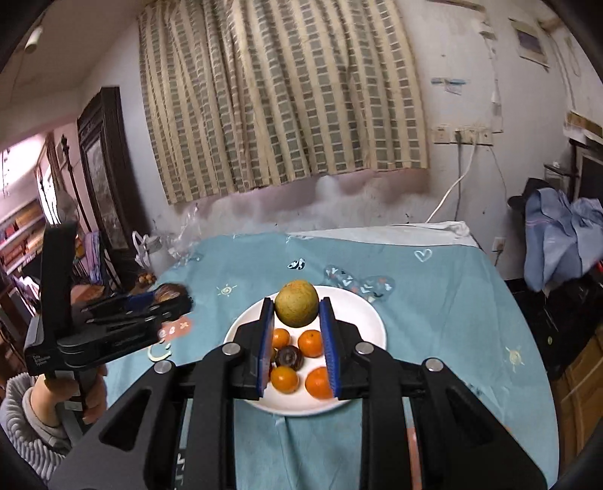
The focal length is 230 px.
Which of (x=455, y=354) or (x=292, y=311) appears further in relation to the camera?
(x=455, y=354)

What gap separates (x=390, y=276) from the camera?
16.56 inches

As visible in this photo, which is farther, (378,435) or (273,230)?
(273,230)

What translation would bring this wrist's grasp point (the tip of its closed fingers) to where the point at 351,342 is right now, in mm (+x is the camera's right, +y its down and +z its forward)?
(21, 4, -39)

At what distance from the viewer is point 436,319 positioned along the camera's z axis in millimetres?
306

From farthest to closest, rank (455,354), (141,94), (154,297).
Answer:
(141,94)
(455,354)
(154,297)

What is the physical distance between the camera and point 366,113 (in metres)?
0.766

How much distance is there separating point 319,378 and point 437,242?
447 millimetres

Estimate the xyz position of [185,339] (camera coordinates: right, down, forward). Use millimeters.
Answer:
(-227, 187, 398)

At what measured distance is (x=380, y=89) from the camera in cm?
70.7

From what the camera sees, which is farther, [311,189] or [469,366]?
[311,189]

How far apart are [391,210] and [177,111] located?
1277mm

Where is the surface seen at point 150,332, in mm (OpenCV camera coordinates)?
(-108, 63, 135)

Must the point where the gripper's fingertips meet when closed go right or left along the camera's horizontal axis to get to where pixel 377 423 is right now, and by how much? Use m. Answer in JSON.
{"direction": "right", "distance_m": 0.020}

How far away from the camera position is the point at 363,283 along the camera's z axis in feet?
1.380

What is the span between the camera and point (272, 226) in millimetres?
1298

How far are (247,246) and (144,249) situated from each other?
722mm

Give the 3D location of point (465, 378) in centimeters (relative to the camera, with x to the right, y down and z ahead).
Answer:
(21.6, 17.2, 20.3)

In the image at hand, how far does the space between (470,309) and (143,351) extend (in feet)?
2.088

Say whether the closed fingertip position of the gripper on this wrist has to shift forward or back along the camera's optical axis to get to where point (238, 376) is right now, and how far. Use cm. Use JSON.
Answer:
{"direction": "back", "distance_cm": 5.8}

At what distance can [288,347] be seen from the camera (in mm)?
327

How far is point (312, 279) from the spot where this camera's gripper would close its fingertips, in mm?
387

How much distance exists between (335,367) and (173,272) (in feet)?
2.332

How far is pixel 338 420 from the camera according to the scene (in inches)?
9.04

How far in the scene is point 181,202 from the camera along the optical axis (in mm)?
1363

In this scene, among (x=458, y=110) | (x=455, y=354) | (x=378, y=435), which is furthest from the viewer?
(x=458, y=110)

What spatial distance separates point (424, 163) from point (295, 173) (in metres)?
0.561
